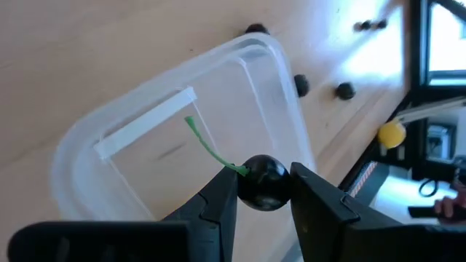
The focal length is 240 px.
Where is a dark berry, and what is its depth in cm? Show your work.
Pixel: (263, 181)
Edge pixels: (264, 154), (264, 210)
Span in pixels = 210 - 154 = 56 px
Real span: about 2.4 cm
Distance from the camera = focal length * real span / span in pixels = 240 * 2.4 / 56 = 10.3 cm
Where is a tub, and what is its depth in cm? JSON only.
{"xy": [277, 86], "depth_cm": 25.8}
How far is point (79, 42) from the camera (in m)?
0.141
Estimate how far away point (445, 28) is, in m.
0.495
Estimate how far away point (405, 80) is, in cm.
52.2
